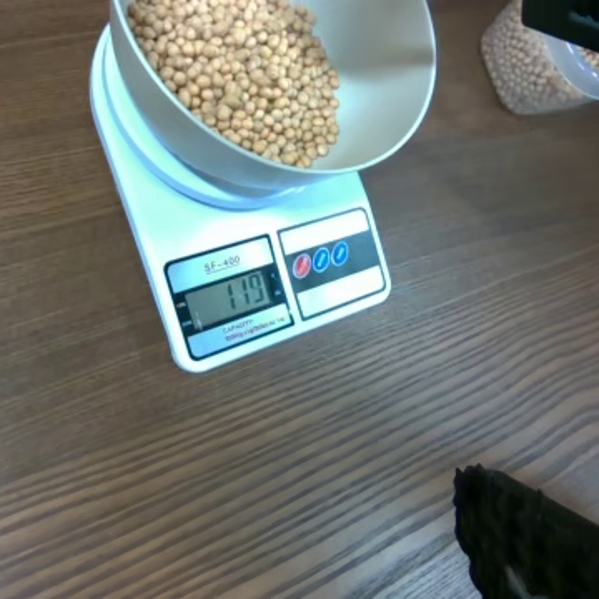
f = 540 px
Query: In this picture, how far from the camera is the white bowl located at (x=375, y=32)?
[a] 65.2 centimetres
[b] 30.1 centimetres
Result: [b] 30.1 centimetres
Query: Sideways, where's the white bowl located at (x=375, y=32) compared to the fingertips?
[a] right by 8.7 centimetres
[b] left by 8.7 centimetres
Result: [a] right by 8.7 centimetres
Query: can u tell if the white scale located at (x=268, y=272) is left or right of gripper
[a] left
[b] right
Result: [b] right
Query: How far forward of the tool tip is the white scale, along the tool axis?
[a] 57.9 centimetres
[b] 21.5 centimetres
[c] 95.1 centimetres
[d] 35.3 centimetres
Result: [b] 21.5 centimetres
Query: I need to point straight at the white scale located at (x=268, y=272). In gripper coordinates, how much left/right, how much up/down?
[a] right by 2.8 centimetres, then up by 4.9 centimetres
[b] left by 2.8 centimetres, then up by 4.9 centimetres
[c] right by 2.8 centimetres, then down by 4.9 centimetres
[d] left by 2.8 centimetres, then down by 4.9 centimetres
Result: [c] right by 2.8 centimetres, then down by 4.9 centimetres
